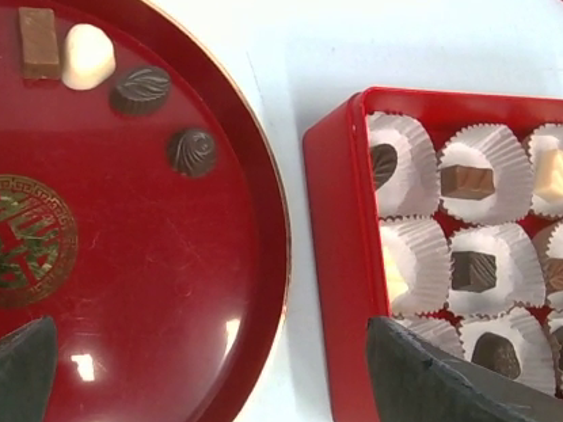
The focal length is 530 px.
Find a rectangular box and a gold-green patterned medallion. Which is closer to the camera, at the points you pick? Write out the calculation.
Rectangular box: pixel (335, 277), depth ≈ 31.2 cm
Gold-green patterned medallion: pixel (4, 239), depth ≈ 27.3 cm
Depths: 27.3 < 31.2
Answer: gold-green patterned medallion
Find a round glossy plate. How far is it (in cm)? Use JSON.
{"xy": [183, 291], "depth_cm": 30.0}
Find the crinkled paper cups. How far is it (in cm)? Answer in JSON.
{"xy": [495, 162], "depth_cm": 37.5}
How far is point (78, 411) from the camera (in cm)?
27.4
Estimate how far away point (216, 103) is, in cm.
31.4
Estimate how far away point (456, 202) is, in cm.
36.9
